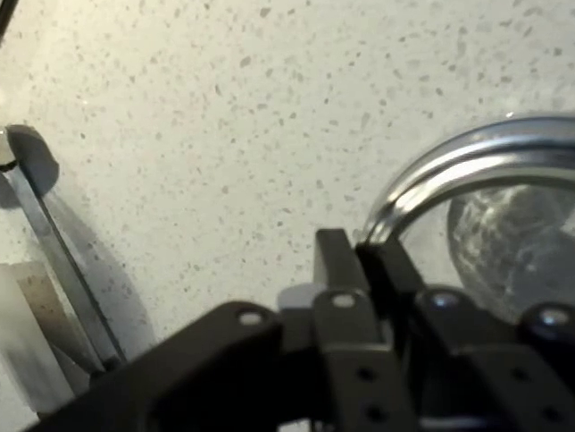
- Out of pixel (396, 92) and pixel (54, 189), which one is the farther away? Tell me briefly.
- That's pixel (54, 189).
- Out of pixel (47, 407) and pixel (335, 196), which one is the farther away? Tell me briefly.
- That's pixel (47, 407).
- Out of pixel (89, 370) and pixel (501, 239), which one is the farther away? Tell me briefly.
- That's pixel (89, 370).
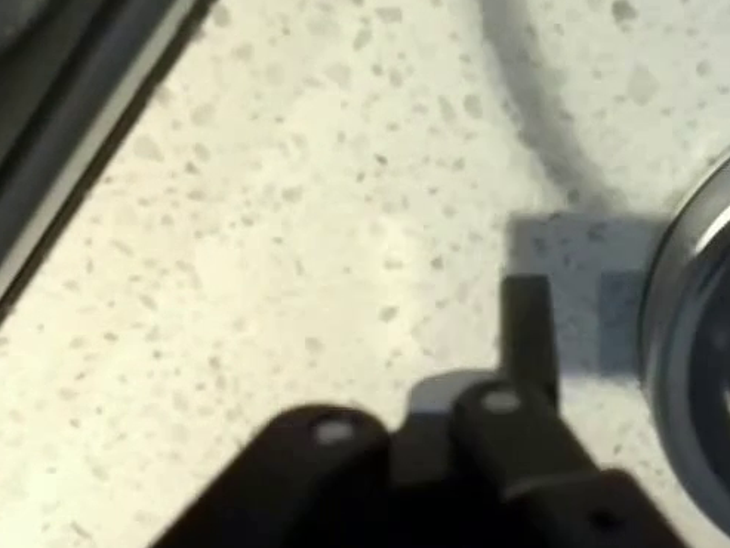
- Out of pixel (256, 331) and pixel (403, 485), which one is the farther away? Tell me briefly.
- That's pixel (256, 331).
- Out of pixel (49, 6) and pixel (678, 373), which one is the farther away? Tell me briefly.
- That's pixel (678, 373).
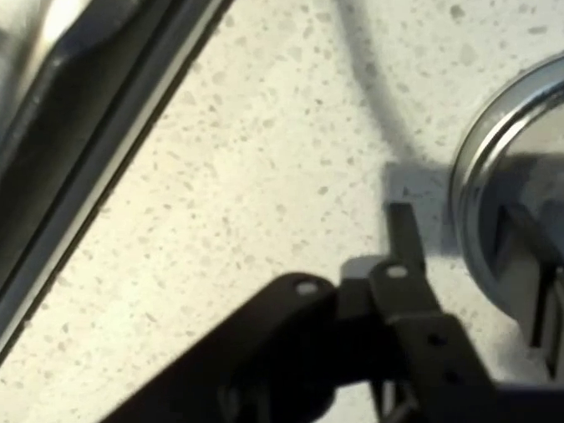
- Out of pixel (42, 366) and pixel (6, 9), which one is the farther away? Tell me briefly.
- That's pixel (42, 366).
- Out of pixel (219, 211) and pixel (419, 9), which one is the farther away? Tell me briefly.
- That's pixel (219, 211).
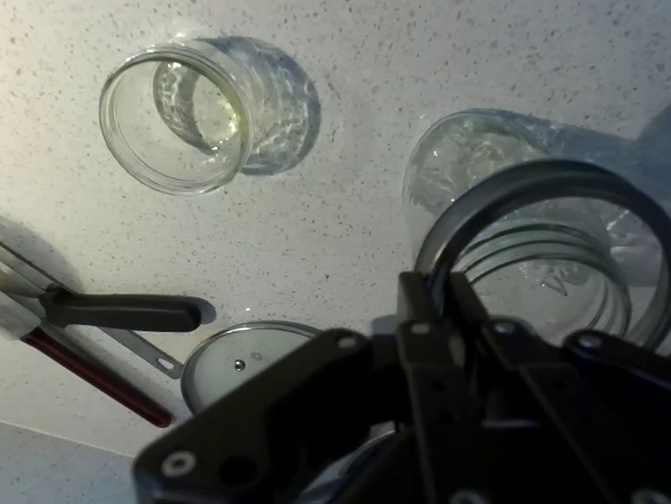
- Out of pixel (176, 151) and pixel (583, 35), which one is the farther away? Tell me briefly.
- That's pixel (176, 151).
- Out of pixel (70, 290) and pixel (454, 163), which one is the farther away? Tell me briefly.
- That's pixel (70, 290).
